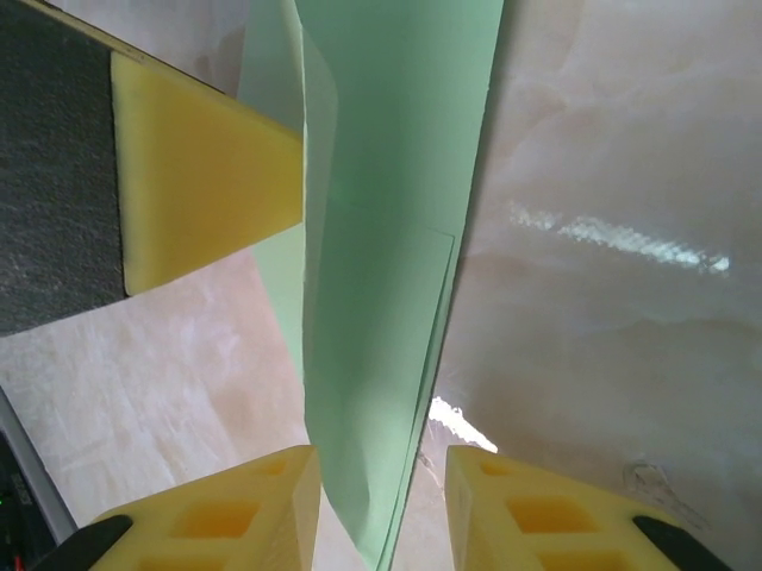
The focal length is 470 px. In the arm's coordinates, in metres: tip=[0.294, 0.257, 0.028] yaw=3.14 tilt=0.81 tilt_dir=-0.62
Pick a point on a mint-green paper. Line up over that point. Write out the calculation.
Mint-green paper: pixel (406, 64)
Spot straight below the gripper: (436, 443)
Error right in the picture ≈ -0.004 m
Error up in the picture ≈ 0.086 m
Picture right, in the arm's axes = (cos(yaw), sin(yaw)) = (cos(3.14), sin(3.14)) = (-1.000, 0.002)
Picture up, in the arm's axes = (-sin(yaw), cos(yaw)) = (-0.002, -1.000)
Move = error right * picture right + error up * picture up = -0.004 * (-1.000, 0.002) + 0.086 * (-0.002, -1.000) = (0.004, -0.086) m
Goal = tip + move = (0.294, 0.257) + (0.004, -0.086) = (0.298, 0.171) m
Length of the move = sqrt(0.004^2 + (-0.086)^2) = 0.086 m
Lined up already (within 0.02 m)? 0.086 >= 0.02, so no
